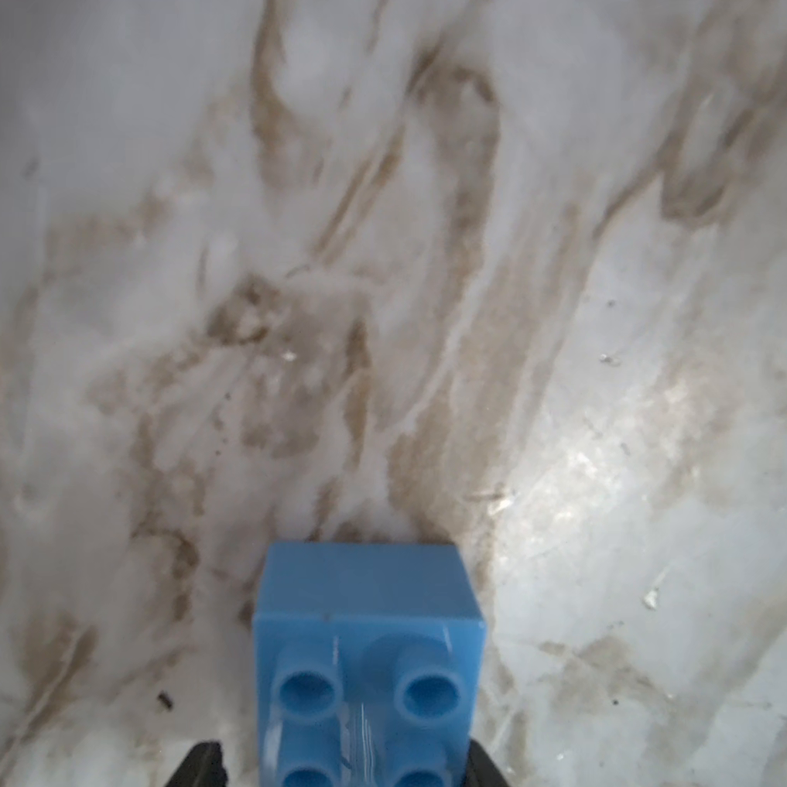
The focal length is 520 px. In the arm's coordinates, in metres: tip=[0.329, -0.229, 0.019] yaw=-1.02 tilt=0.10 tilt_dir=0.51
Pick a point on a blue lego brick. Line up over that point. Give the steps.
Blue lego brick: pixel (371, 629)
Going straight down, the gripper lands at: (340, 765)
Offset right in the picture ≈ 0.004 m
Offset up in the picture ≈ 0.037 m
Picture right, in the arm's axes = (cos(yaw), sin(yaw)) = (cos(-1.02), sin(-1.02)) = (0.523, -0.852)
Picture up, in the arm's axes = (-sin(yaw), cos(yaw)) = (0.852, 0.523)
Move = offset right × picture right + offset up × picture up = 0.004 × (0.523, -0.852) + 0.037 × (0.852, 0.523) = (0.034, 0.016) m
Target = tip + move = (0.329, -0.229) + (0.034, 0.016) = (0.363, -0.213) m
Distance to move = √(0.034² + 0.016²) = 0.038 m
Lined up to begin with (within 0.02 m)? 0.038 ≥ 0.02, so no
